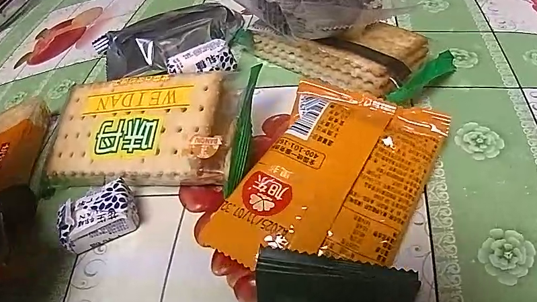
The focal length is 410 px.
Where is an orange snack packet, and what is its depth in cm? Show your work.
Location: (338, 187)
Edges: (264, 155), (410, 218)
Apparent span = √((410 - 264)² + (218 - 155)²) = 159 px
Actual span ≈ 5.7 cm
Distance from the camera = focal length × actual span / apparent span = 410 × 5.7 / 159 = 14.7 cm
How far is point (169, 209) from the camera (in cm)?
15.9
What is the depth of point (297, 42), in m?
0.193
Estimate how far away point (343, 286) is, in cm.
12.3
